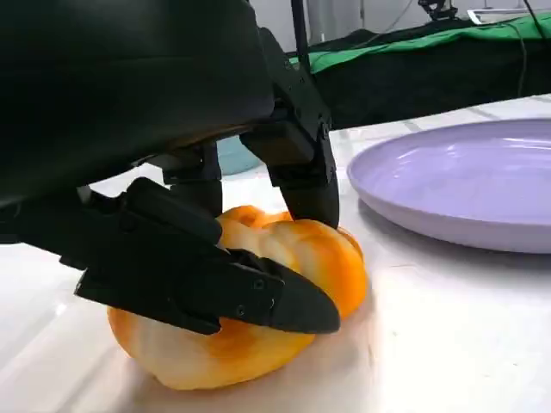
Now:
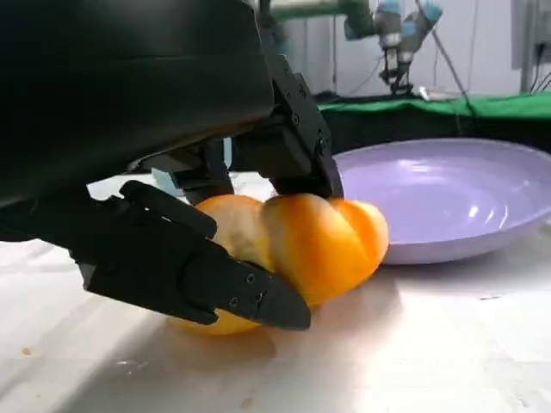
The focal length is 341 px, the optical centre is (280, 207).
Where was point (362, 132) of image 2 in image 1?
[410, 73]
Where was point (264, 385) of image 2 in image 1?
out of view
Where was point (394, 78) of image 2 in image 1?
[435, 5]
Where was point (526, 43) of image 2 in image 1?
out of view
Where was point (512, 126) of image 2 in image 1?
out of view
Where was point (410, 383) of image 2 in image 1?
out of view
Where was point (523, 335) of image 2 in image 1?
out of view
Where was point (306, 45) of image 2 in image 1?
out of view
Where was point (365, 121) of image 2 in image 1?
[412, 61]
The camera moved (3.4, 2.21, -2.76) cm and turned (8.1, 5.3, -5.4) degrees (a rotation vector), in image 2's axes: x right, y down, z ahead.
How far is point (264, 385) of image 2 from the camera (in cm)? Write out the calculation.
Same point in image 1: out of view, so can't triangulate
Estimated depth ≈ 11.7 cm
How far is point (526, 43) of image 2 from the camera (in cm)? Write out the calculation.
Same point in image 1: out of view, so can't triangulate
Estimated depth ≈ 125.8 cm
